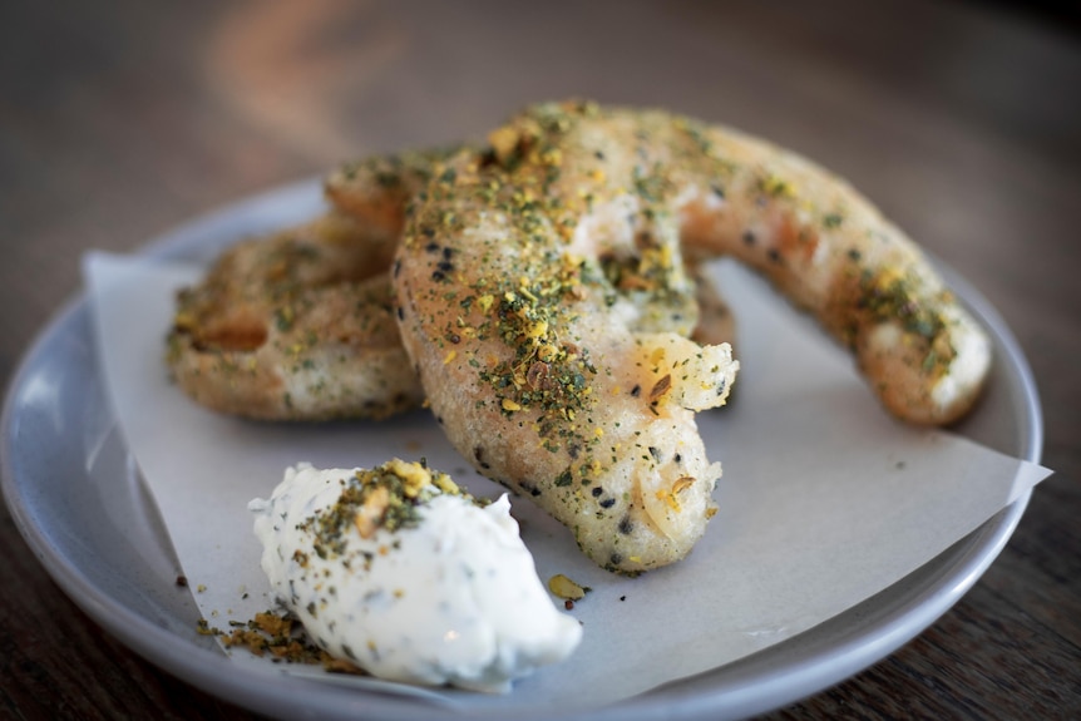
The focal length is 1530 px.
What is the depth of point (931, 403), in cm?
31.5
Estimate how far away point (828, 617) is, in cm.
27.4
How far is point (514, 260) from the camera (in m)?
0.296
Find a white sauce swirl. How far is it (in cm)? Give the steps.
Pixel: (414, 587)
Endpoints: (256, 532), (574, 647)
Size in pixels = sqrt((574 - 256)^2 + (647 - 532)^2) = 338 px
Real size ≈ 5.6 cm
Distance from the camera = focal length * real size / size in pixels = 1530 * 5.6 / 338 = 25.3 cm
